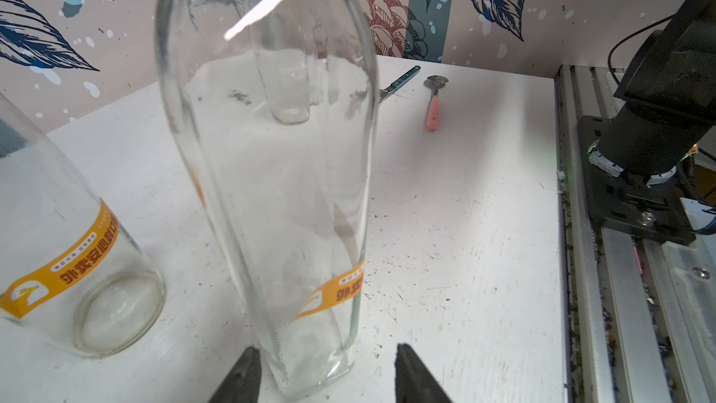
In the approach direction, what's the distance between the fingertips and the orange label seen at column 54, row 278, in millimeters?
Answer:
52 millimeters
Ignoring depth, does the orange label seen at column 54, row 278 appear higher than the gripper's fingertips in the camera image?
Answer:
yes
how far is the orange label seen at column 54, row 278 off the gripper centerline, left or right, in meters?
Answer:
left by 0.15 meters
